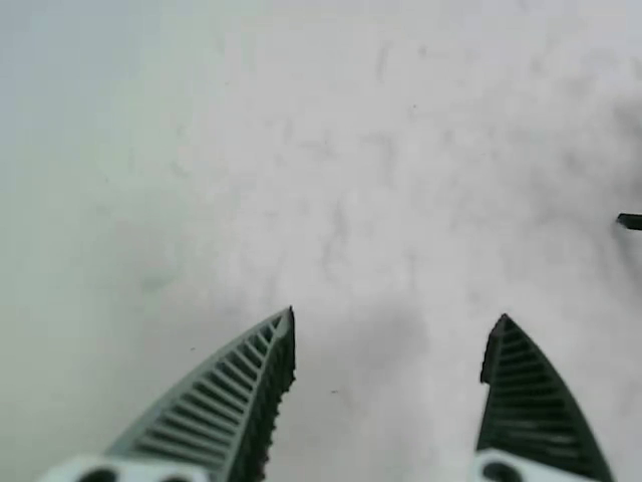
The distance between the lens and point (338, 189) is 17.0 cm.
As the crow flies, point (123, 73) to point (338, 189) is 12.2 cm.
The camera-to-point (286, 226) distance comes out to 16.9 cm.
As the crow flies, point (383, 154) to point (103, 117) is 12.9 cm.
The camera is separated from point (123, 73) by 21.4 cm.
